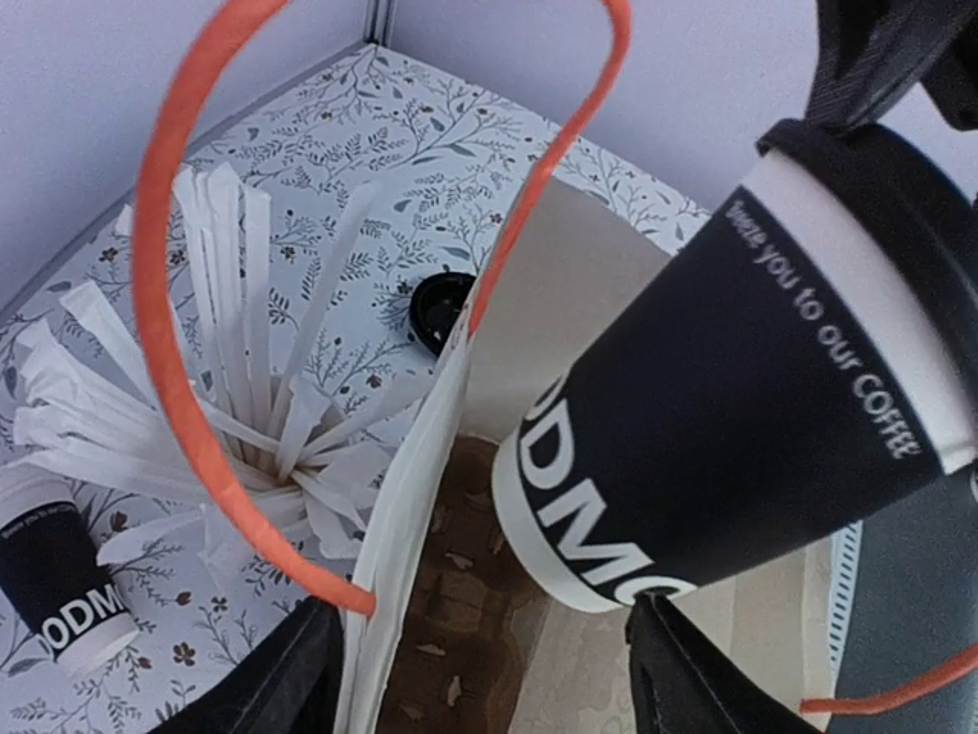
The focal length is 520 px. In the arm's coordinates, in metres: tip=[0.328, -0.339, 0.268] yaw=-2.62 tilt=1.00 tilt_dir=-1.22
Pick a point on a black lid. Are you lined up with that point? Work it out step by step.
Black lid: at (908, 205)
Where the gripper would land, going straight down: (387, 633)
Error right in the image ≈ 0.050 m
Error up in the image ≈ 0.051 m
Image right, in the arm's axes = (cos(yaw), sin(yaw)) = (cos(-2.62), sin(-2.62)) = (-0.867, -0.498)
Image up, in the arm's axes = (-sin(yaw), cos(yaw)) = (0.498, -0.867)
Move = error right × image right + error up × image up = 0.050 × (-0.867, -0.498) + 0.051 × (0.498, -0.867) = (-0.018, -0.069) m
Goal = tip + move = (0.328, -0.339) + (-0.018, -0.069) = (0.310, -0.408) m
Length of the move = √((-0.018)² + (-0.069)²) = 0.071 m
Lined up (within 0.02 m)? 0.071 ≥ 0.02, so no
